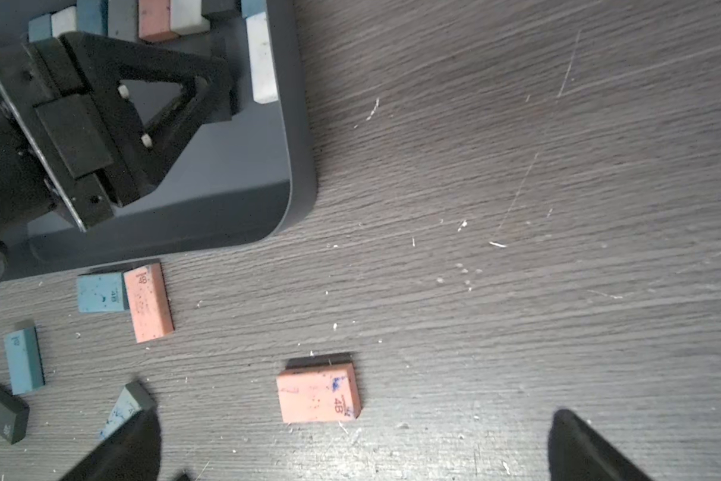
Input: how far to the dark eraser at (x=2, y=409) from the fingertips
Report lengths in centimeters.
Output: 38.9 cm
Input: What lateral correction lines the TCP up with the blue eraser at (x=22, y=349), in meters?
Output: left 0.272 m
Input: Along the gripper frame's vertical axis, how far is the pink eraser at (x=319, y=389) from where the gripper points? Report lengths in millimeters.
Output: down 95 mm
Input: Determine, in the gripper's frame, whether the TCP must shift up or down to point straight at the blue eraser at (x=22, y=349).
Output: down
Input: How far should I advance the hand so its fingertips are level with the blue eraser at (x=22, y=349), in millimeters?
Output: 168 mm
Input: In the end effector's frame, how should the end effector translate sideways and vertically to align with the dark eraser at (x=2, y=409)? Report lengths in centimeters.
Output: left 29.6 cm, down 19.9 cm
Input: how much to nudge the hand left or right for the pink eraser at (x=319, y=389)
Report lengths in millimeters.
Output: left 26 mm
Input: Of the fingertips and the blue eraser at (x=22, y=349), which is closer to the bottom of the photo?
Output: the fingertips
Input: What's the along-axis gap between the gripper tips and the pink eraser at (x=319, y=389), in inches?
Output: 3.5 in
